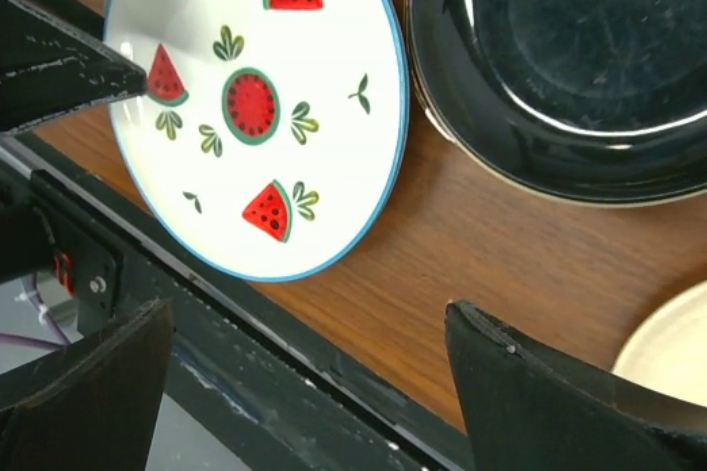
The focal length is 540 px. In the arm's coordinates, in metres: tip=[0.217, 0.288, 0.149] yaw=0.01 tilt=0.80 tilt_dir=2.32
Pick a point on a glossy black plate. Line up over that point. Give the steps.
Glossy black plate: at (573, 34)
Going straight down, the gripper lands at: (470, 211)
Gap right in the picture ≈ 0.040 m
Gap up in the picture ≈ 0.078 m
Picture right, in the arm's axes = (cos(yaw), sin(yaw)) = (cos(0.01), sin(0.01)) = (1.000, 0.010)
Picture up, in the arm's axes = (-sin(yaw), cos(yaw)) = (-0.010, 1.000)
Move = gap right × picture right + gap up × picture up = 0.040 × (1.000, 0.010) + 0.078 × (-0.010, 1.000) = (0.039, 0.078) m
New position = tip + move = (0.217, 0.288) + (0.039, 0.078) = (0.256, 0.366) m
Length of the move = √(0.039² + 0.078²) = 0.087 m
Lined up before moving (within 0.02 m)? 0.087 ≥ 0.02, so no
